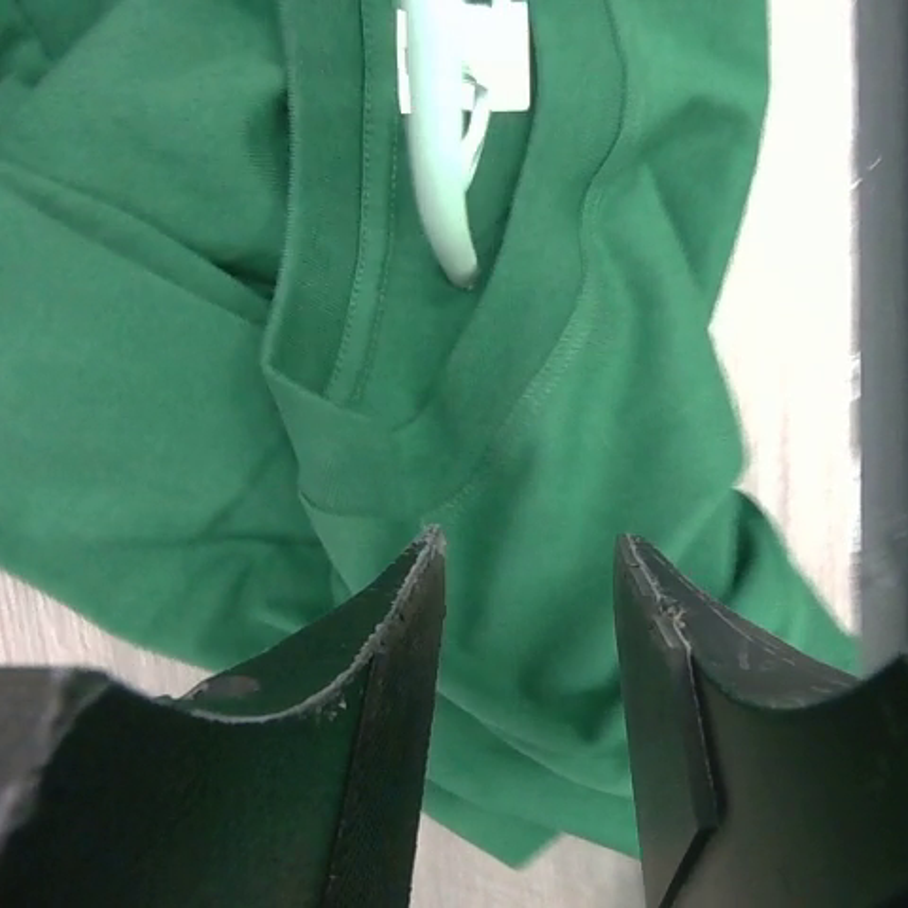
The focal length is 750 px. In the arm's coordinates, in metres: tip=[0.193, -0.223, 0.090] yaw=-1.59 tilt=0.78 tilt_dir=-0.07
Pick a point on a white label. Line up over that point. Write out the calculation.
White label: pixel (496, 33)
Spot straight below the gripper: (532, 518)
Offset right in the image ≈ -0.007 m
Offset up in the image ≈ 0.115 m
Image right, in the arm's axes = (cos(yaw), sin(yaw)) = (cos(-1.59), sin(-1.59)) = (-0.019, -1.000)
Image up, in the arm's axes = (-sin(yaw), cos(yaw)) = (1.000, -0.019)
Move = offset right * image right + offset up * image up = -0.007 * (-0.019, -1.000) + 0.115 * (1.000, -0.019) = (0.115, 0.005) m
New position = tip + move = (0.193, -0.223) + (0.115, 0.005) = (0.308, -0.218) m
Distance to move = sqrt(0.115^2 + 0.005^2) = 0.115 m
Already lined up (within 0.02 m)? 0.115 >= 0.02, so no
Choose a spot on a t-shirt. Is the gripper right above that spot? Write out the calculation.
T-shirt: pixel (226, 383)
Spot straight below the gripper: (532, 518)
Offset right in the image ≈ -0.073 m
Offset up in the image ≈ 0.034 m
Image right, in the arm's axes = (cos(yaw), sin(yaw)) = (cos(-1.59), sin(-1.59)) = (-0.019, -1.000)
Image up, in the arm's axes = (-sin(yaw), cos(yaw)) = (1.000, -0.019)
Move = offset right * image right + offset up * image up = -0.073 * (-0.019, -1.000) + 0.034 * (1.000, -0.019) = (0.035, 0.072) m
New position = tip + move = (0.193, -0.223) + (0.035, 0.072) = (0.228, -0.151) m
Distance to move = sqrt(0.035^2 + 0.072^2) = 0.080 m
Lined up (within 0.02 m)? 0.080 >= 0.02, so no
